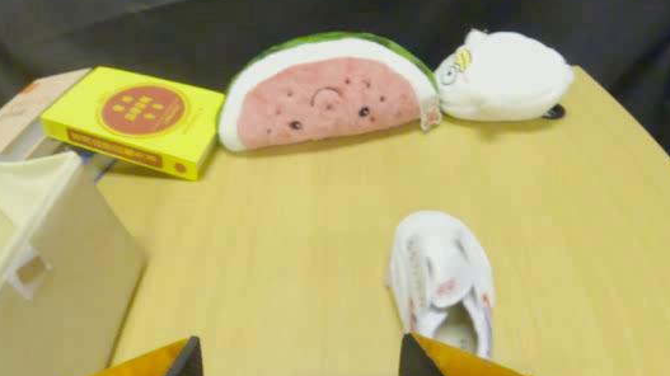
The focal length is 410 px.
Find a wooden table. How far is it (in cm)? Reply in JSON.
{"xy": [603, 257], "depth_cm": 33.1}
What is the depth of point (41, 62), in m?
0.796
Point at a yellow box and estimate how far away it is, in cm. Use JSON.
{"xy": [135, 120], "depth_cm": 56.1}
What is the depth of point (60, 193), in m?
0.313
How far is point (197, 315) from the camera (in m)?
0.356
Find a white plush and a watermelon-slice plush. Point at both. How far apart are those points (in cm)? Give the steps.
White plush: pixel (505, 75), depth ≈ 48.3 cm
Watermelon-slice plush: pixel (326, 92), depth ≈ 51.0 cm
Gap across the image ≈ 23.8 cm
Depth gap = 51.0 - 48.3 = 2.7 cm
Straight-line distance = sqrt(gap across the image^2 + depth gap^2) = sqrt(23.8^2 + 2.7^2) = 24.0 cm
